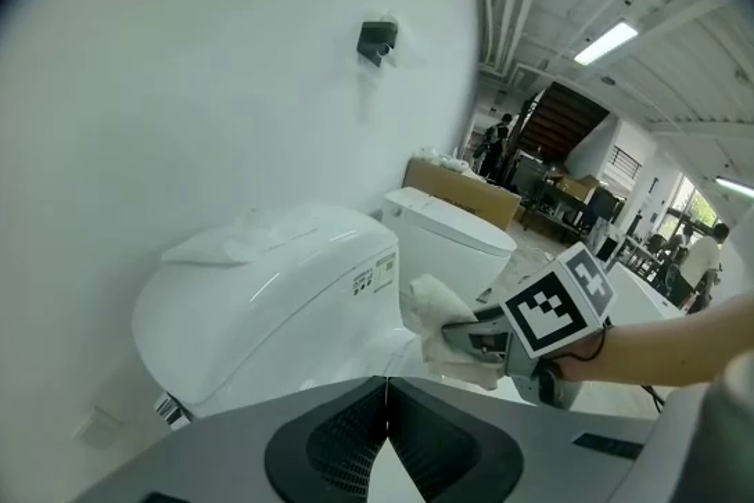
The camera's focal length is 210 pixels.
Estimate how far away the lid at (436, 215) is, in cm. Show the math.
Physical size: about 67.6 cm
Opposite edges: (386, 194), (515, 250)
Apparent size = sqrt((515 - 386)^2 + (250 - 194)^2) = 141 px
Distance from the camera = focal length * physical size / apparent size = 210 * 67.6 / 141 = 100.7 cm
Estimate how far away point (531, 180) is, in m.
3.233
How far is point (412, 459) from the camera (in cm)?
7.8
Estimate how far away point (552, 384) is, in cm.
16.7
